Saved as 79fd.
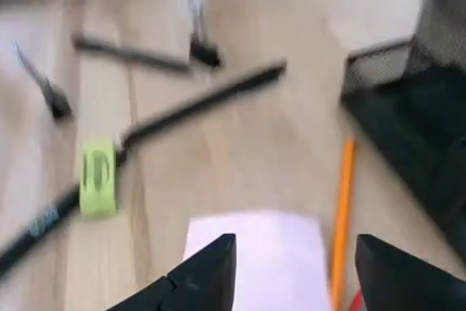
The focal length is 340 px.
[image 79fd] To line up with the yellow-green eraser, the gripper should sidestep left.
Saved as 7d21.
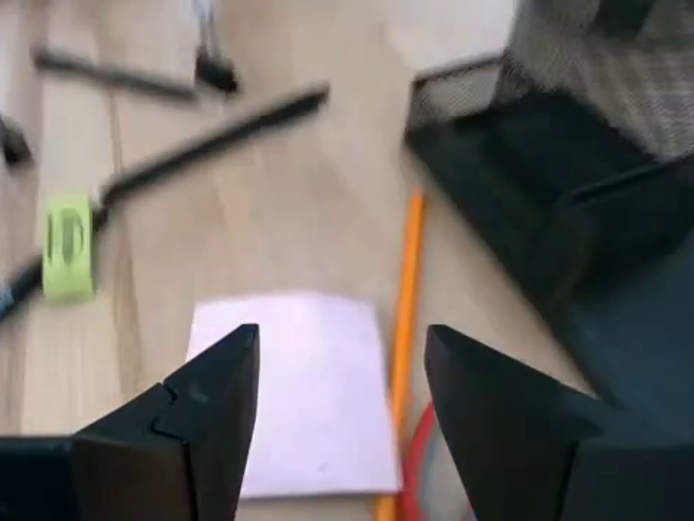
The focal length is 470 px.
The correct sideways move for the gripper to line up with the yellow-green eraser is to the left.
